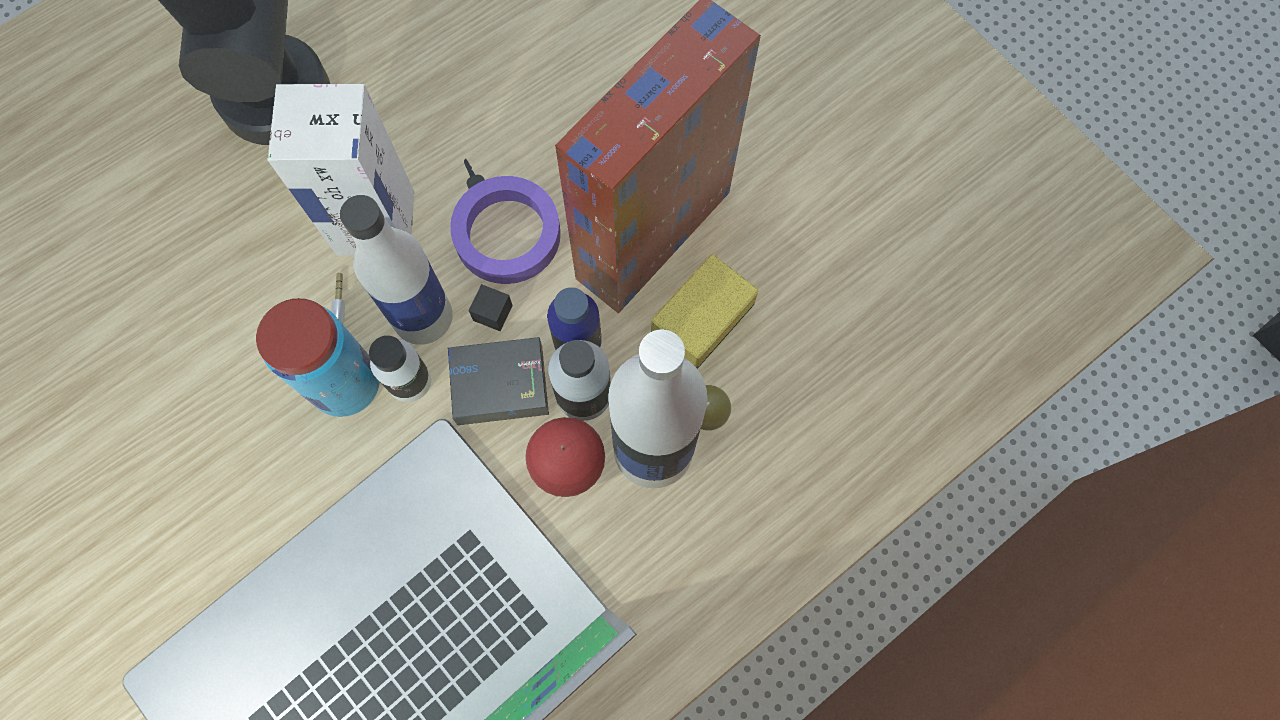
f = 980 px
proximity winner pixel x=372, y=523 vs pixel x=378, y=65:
Pixel x=372, y=523.
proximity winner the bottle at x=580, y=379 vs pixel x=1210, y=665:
Pixel x=1210, y=665.
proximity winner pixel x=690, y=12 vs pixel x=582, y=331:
Pixel x=690, y=12.
